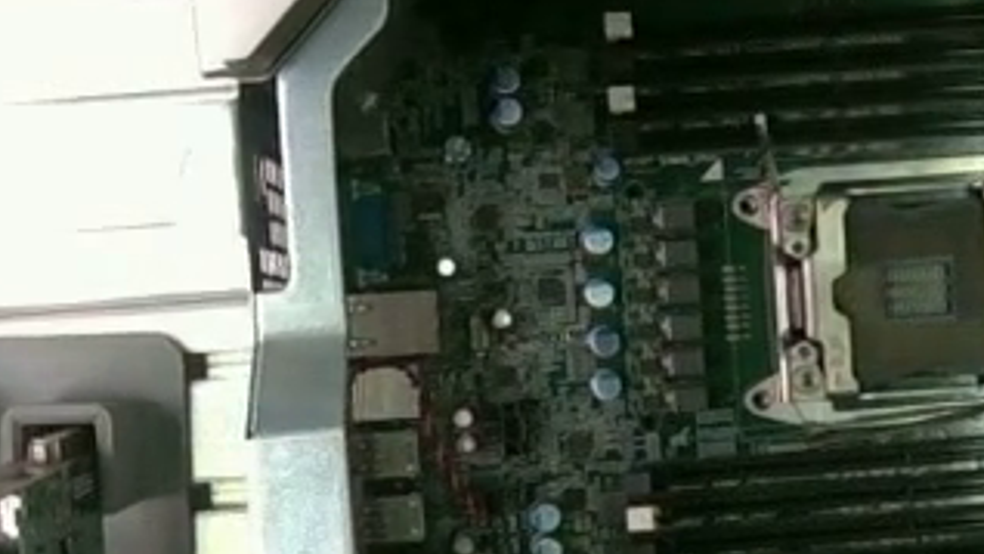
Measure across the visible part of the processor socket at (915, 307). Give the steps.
Physical size ≈ 7.2 cm
Endpoints: (906, 163), (922, 413)
Apparent size = sqrt((922 - 906)^2 + (413 - 163)^2) = 251 px
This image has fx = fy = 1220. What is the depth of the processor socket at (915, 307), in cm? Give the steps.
Distance from the camera = focal length * physical size / apparent size = 1220 * 7.2 / 251 = 35.0 cm
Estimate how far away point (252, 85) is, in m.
0.214
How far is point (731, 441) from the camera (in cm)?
34.9
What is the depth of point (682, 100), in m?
0.343
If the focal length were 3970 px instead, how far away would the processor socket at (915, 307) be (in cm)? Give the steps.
Distance from the camera = focal length * physical size / apparent size = 3970 * 7.2 / 251 = 113.9 cm
